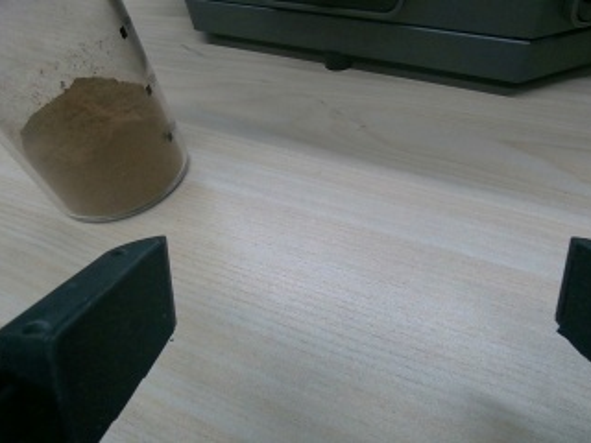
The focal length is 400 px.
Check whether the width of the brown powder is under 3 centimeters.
no

